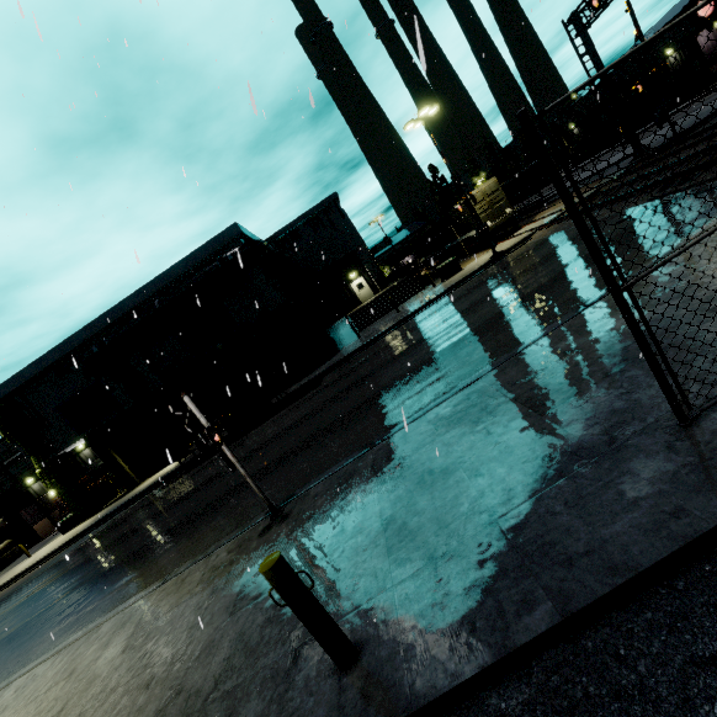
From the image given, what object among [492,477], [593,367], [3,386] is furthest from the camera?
[3,386]

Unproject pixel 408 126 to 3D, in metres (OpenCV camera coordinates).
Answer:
(3.28, -14.98, 25.57)

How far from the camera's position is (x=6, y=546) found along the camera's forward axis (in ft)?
125

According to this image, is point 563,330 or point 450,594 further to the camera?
point 563,330

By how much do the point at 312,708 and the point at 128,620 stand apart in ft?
19.7

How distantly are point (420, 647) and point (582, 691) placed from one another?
122 centimetres

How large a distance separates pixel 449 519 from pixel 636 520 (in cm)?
188

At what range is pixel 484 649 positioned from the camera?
282cm

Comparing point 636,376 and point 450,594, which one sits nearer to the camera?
point 450,594

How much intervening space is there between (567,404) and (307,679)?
4158 millimetres

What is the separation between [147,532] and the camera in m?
14.5

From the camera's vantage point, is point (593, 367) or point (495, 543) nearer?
point (495, 543)

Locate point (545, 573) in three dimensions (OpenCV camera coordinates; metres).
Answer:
(1.49, 1.71, 3.06)

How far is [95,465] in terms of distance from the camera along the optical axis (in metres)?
38.4

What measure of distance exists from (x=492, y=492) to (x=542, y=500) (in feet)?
2.15

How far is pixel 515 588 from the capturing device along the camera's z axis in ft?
10.2

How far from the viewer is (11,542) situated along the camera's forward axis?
3859 centimetres

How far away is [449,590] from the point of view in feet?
11.5

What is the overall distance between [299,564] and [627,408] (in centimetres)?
459

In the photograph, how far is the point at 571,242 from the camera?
49.5 feet

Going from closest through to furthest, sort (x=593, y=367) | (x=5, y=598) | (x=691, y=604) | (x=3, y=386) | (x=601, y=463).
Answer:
(x=691, y=604), (x=601, y=463), (x=593, y=367), (x=5, y=598), (x=3, y=386)

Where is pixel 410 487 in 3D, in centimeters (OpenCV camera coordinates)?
(75, 181, 550)

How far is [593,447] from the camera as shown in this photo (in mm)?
3973
